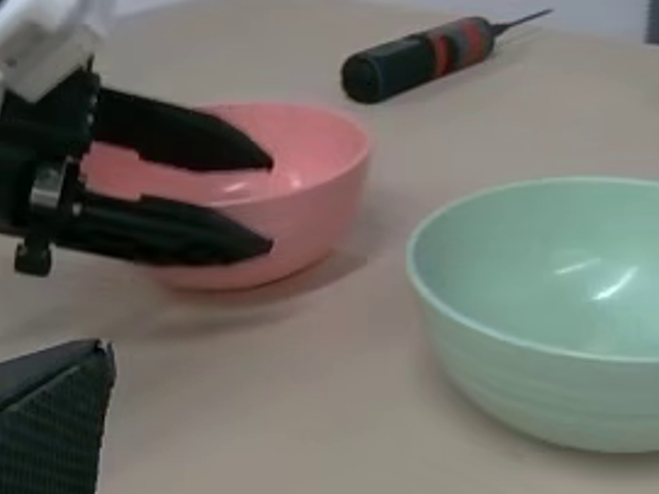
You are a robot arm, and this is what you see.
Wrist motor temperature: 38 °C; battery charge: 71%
**Question:** Need depth of the surface at 278,149 from the camera.
**Answer:** 44.6 centimeters

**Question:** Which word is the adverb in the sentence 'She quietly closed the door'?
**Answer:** The adverb is 'quietly'.

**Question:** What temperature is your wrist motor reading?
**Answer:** 38 °C

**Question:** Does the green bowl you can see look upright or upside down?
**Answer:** The green bowl is upright.

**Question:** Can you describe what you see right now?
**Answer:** I see a pink bowl by a pair of black gripper fingers, a pale green bowl to the right, and a dark screwdriver-like tool with red markings behind them on a beige surface.

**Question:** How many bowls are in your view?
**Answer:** There are two bowls.

